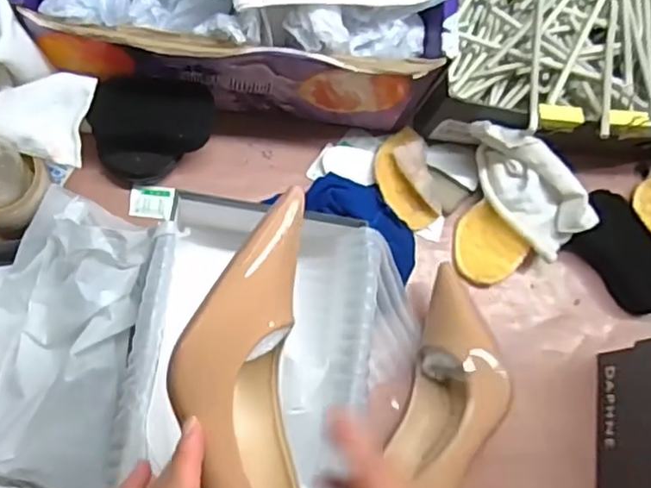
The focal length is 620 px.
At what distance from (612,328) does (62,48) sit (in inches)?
24.21

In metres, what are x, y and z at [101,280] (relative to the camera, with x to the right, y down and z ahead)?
(-0.202, 0.033, 0.529)

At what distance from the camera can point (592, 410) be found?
66.6 cm

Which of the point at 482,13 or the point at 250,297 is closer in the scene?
the point at 250,297

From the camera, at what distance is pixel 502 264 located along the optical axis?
678 mm

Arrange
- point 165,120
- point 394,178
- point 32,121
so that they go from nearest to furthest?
point 32,121
point 165,120
point 394,178

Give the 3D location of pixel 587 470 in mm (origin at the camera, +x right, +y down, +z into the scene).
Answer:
(232, 209, 653)

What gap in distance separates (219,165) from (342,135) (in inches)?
5.60

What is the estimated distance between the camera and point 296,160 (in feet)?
2.22

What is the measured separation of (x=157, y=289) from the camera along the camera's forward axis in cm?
52.1

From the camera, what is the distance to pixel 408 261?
0.66 meters

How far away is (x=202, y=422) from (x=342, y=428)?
0.670 ft

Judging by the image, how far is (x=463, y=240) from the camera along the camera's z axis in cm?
68.9

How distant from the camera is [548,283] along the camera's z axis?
69.7cm

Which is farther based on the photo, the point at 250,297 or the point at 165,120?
the point at 165,120

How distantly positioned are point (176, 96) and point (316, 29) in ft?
0.52

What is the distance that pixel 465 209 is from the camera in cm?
69.8

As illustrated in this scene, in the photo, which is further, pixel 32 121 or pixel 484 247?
pixel 484 247

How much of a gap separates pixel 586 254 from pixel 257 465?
0.46 metres

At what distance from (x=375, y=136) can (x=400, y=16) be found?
0.479 ft

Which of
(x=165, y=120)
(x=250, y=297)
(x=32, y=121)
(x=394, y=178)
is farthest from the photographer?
(x=394, y=178)

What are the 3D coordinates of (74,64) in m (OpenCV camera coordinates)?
(-0.257, -0.184, 0.591)

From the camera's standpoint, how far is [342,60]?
0.56 metres
